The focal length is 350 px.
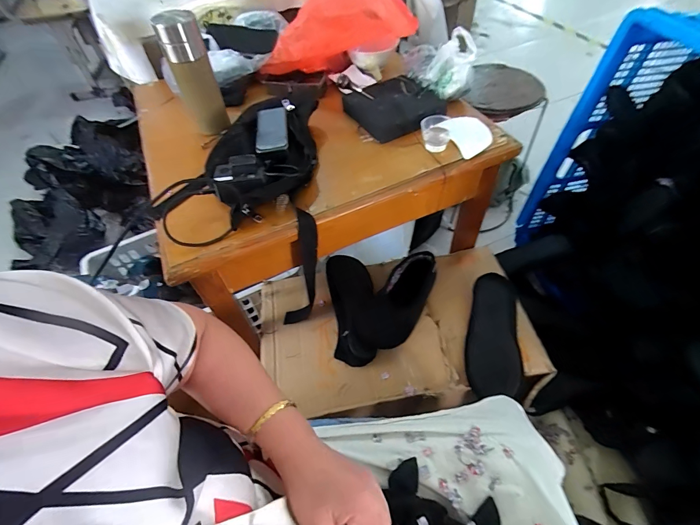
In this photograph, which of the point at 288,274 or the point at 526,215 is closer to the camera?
the point at 288,274

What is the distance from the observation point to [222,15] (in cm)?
82.1

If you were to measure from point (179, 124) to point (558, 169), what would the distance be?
951mm

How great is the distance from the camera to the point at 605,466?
0.784 m

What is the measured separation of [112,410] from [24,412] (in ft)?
0.134

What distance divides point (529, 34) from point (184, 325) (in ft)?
8.483

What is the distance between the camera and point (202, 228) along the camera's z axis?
1.804ft

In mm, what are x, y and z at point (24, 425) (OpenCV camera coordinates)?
(-167, 84, 181)

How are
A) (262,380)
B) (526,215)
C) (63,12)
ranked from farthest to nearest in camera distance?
(63,12), (526,215), (262,380)

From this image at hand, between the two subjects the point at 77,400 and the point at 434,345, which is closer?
the point at 77,400

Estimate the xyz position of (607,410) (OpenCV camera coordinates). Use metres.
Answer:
(0.554, 0.320, 0.760)

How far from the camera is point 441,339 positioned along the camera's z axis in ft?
2.271

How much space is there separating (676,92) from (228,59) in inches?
37.28

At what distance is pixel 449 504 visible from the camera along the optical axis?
1.371 feet

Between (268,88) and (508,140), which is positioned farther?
(268,88)

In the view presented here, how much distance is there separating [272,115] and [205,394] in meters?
0.478

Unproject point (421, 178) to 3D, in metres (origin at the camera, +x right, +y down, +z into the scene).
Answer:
(0.118, -0.139, 0.582)

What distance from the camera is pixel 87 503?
7.11 inches

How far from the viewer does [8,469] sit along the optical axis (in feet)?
0.522

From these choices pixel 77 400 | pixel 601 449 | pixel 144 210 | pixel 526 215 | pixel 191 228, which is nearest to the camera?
pixel 77 400

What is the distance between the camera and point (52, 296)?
223 mm

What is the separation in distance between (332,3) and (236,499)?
2.538ft

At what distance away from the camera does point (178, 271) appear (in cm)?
49.8
